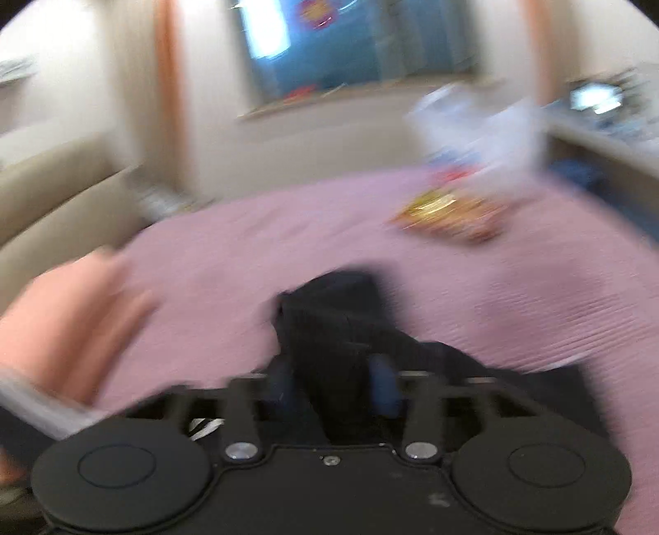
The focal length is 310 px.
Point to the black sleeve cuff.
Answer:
[333,329]

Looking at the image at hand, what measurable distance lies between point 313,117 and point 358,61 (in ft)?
1.600

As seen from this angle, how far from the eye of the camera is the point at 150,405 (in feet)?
0.234

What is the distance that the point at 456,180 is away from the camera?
81.2cm

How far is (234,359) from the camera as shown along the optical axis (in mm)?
486

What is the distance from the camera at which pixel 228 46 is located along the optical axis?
139.6cm

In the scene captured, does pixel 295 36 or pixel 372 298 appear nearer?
pixel 372 298

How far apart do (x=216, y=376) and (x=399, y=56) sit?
2.015m

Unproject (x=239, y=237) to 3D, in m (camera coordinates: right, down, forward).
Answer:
(-0.298, -0.156, 0.935)

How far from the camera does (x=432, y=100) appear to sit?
90.8cm

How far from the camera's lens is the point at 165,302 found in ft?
2.283

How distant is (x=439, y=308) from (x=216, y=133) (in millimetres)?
1855

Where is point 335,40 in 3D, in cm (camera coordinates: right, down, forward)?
(1.1, -153.4, 145.2)

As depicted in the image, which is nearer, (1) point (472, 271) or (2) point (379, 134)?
(1) point (472, 271)

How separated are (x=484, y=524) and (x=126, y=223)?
1673mm

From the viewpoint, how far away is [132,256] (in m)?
1.080

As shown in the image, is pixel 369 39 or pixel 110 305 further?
pixel 369 39

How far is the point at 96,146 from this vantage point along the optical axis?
42.46 inches
